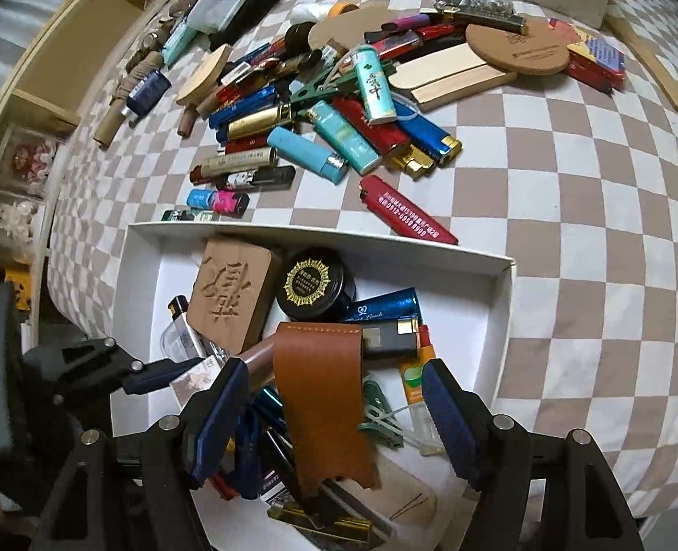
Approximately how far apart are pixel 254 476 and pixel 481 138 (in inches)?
11.80

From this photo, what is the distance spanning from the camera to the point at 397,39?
0.192 m

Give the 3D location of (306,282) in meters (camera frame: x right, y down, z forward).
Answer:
(-0.019, 0.004, 0.177)

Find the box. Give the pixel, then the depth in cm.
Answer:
(502, 321), 12.8 cm

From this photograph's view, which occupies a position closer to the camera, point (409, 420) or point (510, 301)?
point (510, 301)

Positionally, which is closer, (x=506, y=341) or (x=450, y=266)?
(x=506, y=341)

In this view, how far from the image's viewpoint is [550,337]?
14.3 centimetres

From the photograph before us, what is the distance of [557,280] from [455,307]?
0.231 ft

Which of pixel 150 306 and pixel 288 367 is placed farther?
pixel 150 306

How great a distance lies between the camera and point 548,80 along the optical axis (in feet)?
0.539

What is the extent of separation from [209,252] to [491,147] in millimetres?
219

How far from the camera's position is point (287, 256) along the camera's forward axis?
0.195 metres

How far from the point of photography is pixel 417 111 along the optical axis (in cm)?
19.3

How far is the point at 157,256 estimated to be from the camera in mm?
265

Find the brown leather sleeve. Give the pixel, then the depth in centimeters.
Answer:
[321,397], 14.3 centimeters

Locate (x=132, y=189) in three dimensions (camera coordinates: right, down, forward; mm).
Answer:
(-281, -121, 320)

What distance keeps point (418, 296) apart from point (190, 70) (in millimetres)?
485

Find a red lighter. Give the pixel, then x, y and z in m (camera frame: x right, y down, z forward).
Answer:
[405, 215], at (0.043, -0.038, 0.184)

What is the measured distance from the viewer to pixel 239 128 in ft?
0.809

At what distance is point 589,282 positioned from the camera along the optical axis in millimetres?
139
